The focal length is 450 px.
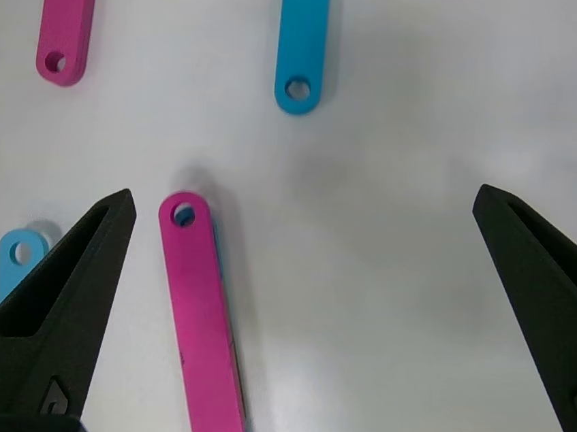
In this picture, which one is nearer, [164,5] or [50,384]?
[50,384]

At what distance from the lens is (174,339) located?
0.570 ft

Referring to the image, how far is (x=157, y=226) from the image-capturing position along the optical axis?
0.580 ft

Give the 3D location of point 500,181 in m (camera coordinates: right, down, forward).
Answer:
(0.078, -0.013, 0.167)

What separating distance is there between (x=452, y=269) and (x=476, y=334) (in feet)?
0.082

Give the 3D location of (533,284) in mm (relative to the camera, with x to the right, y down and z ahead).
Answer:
(54, 15, 99)

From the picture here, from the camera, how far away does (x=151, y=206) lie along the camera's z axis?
0.178 m

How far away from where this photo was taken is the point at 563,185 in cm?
16.5

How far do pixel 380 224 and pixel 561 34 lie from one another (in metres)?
0.097

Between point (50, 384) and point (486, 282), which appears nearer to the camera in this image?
point (50, 384)

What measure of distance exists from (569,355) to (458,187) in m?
0.090

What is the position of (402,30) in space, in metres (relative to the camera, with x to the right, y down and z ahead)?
(0.043, -0.071, 0.173)

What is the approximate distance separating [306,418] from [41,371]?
0.118m

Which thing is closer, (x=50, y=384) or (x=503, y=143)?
(x=50, y=384)

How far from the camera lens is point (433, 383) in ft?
0.539

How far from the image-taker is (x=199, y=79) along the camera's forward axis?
17.9cm

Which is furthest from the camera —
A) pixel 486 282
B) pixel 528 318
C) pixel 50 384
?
pixel 486 282

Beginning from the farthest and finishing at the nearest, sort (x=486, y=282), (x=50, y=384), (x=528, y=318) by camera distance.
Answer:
1. (x=486, y=282)
2. (x=528, y=318)
3. (x=50, y=384)

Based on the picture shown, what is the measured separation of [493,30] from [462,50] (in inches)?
0.54

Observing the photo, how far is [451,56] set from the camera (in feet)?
0.560

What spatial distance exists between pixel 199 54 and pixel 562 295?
5.98 inches

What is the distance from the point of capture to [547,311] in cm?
9.4

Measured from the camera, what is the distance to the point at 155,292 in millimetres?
176
